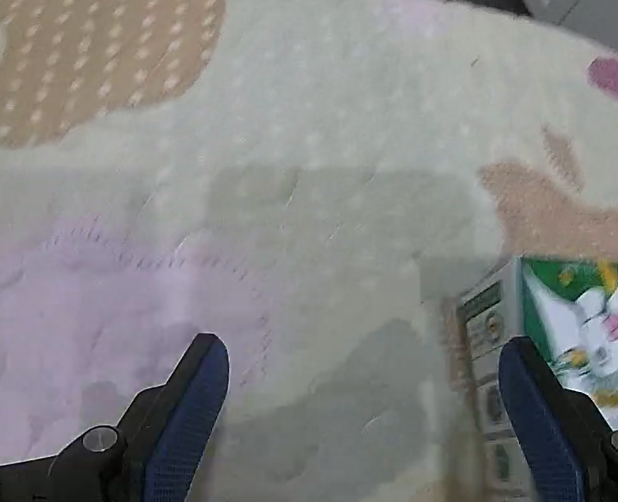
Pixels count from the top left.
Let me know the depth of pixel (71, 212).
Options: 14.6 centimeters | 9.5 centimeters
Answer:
14.6 centimeters
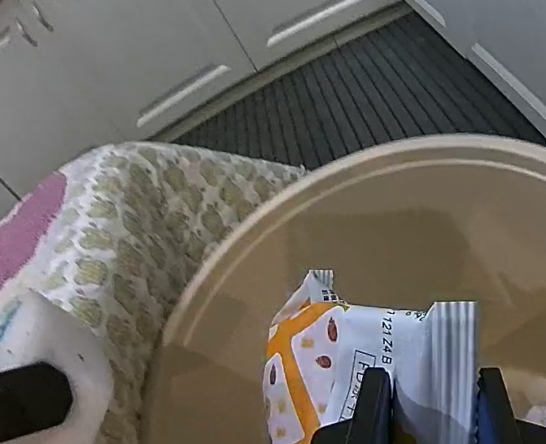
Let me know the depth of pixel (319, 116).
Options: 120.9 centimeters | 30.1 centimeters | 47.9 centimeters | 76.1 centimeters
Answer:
120.9 centimeters
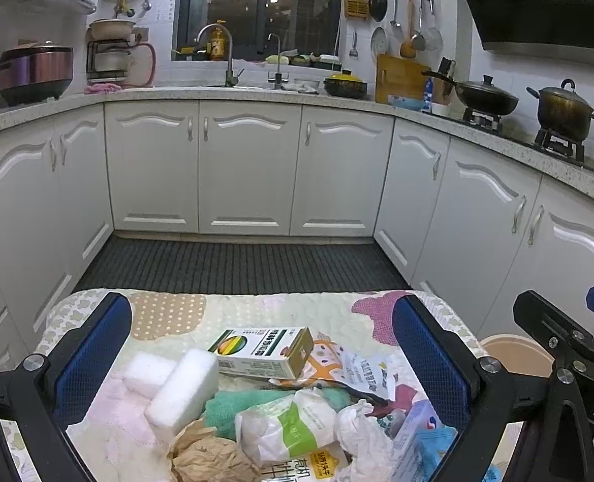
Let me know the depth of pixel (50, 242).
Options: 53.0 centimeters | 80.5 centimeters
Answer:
80.5 centimeters
